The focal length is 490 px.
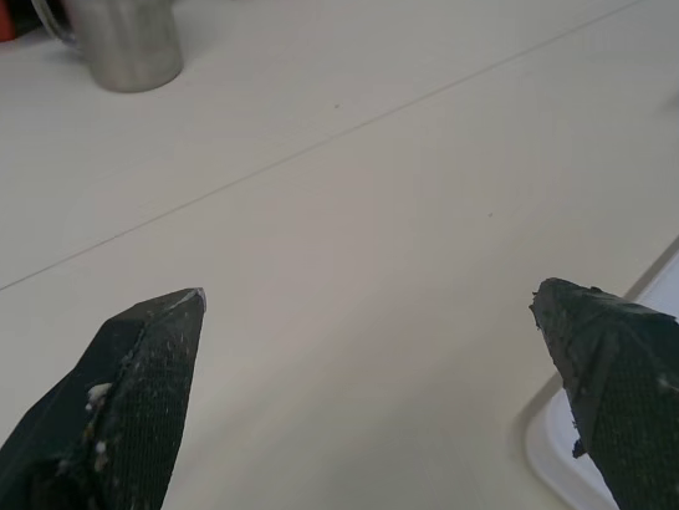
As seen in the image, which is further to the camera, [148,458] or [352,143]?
[352,143]

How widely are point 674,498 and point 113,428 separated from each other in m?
0.07

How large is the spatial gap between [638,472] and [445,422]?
0.431ft

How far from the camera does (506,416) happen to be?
0.648 ft

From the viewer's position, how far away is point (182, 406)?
86 millimetres

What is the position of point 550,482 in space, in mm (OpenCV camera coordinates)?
(79, 86, 183)

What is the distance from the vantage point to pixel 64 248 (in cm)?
26.2

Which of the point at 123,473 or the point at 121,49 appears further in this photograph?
the point at 121,49

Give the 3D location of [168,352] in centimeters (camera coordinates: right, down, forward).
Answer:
(-2.8, 1.6, 8.1)

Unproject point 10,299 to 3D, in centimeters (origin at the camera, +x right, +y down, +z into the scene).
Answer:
(-16.5, 2.2, 24.2)

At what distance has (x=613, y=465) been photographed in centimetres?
7.6

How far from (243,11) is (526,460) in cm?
41.9

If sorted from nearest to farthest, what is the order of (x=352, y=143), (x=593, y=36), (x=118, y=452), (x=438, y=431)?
(x=118, y=452), (x=438, y=431), (x=352, y=143), (x=593, y=36)

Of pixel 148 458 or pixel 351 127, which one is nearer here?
pixel 148 458

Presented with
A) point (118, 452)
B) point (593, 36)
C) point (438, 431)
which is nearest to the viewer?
point (118, 452)

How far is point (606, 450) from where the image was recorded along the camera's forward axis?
7.8 cm

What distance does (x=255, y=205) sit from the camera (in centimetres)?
28.2

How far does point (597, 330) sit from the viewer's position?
3.15 inches

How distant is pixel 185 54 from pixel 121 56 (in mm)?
69

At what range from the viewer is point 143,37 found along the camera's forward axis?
32.2 centimetres

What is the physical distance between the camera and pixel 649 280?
0.24 meters

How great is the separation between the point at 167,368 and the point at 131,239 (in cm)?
20.7
